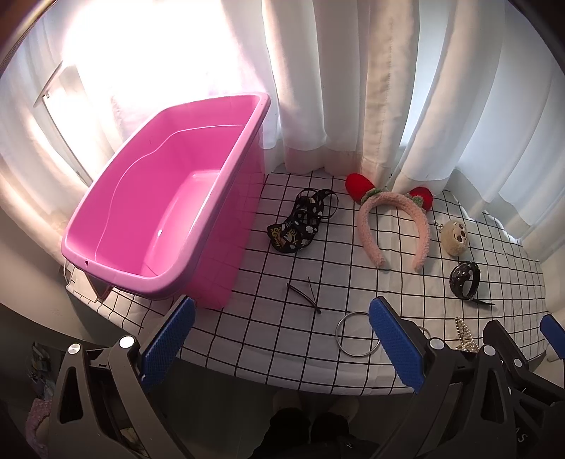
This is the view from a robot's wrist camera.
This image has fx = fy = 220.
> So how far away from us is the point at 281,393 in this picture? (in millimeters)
799 millimeters.
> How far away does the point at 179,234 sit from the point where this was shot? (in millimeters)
398 millimeters.
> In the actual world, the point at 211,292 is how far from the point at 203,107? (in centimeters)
34.0 centimeters.
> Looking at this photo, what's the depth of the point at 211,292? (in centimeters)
25.3 centimeters.
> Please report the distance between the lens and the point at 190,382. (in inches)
33.8 inches.
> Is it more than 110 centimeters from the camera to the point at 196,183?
No.
